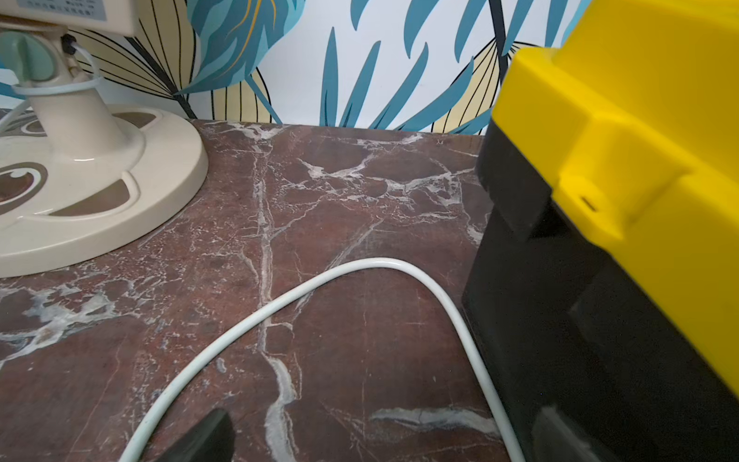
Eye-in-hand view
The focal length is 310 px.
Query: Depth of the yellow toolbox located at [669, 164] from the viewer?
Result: Around 76 millimetres.
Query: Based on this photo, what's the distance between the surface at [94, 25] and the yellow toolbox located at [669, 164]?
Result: Around 320 millimetres.
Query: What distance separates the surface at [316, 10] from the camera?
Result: Around 367 millimetres.
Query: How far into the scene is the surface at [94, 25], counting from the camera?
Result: Around 225 millimetres.
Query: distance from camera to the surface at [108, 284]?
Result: Around 229 millimetres.
